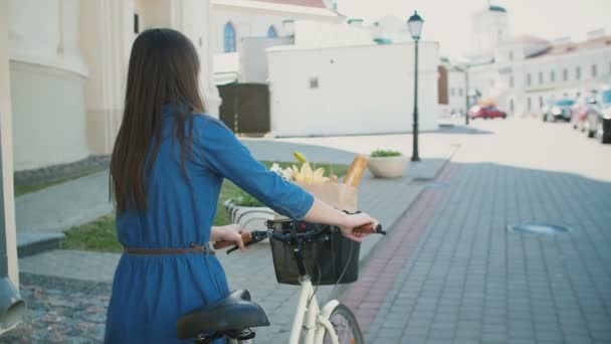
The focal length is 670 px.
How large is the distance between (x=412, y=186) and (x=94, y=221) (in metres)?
7.05

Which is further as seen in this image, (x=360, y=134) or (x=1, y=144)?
(x=360, y=134)

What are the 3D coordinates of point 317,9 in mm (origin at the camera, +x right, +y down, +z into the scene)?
(129, -1806, 7434)

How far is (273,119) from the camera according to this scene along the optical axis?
37.2 m

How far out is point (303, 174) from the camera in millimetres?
2777

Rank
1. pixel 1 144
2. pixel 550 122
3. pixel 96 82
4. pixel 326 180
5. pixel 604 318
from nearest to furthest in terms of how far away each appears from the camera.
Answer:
pixel 326 180 → pixel 1 144 → pixel 604 318 → pixel 96 82 → pixel 550 122

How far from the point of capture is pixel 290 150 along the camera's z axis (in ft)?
79.2

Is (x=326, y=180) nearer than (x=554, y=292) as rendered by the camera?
Yes

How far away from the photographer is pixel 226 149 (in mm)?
2111

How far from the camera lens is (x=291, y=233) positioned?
2537 mm

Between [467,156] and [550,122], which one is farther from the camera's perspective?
[550,122]

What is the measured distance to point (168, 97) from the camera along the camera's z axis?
7.12 feet

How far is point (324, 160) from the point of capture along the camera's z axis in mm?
19359

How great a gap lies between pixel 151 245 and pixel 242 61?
40.5 m

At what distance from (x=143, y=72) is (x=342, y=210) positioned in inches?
36.8

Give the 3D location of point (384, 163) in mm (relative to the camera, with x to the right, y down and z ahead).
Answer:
(1755, -190, 14859)

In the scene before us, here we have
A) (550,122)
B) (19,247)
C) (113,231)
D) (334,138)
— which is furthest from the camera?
(550,122)

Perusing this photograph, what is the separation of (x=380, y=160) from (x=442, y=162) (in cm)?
442

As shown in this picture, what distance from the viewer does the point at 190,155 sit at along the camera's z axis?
2.10m

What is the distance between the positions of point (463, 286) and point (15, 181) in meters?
8.53

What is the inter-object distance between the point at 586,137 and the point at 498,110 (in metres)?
39.6

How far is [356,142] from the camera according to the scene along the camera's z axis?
29453 millimetres

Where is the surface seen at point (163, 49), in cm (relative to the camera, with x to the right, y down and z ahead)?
(-46, -40, 217)
